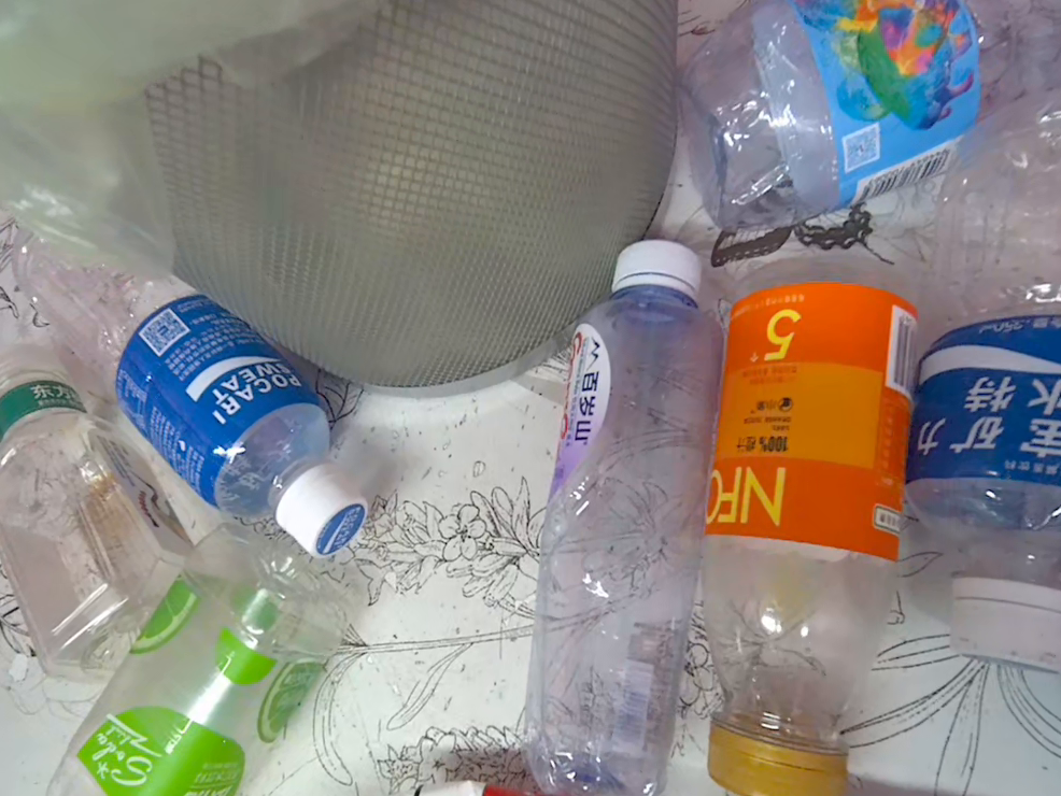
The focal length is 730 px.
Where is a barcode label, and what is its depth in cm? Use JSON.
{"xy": [902, 360], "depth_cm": 22.5}
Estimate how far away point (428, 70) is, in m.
0.16
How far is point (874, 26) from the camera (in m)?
0.24
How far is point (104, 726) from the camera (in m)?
0.27
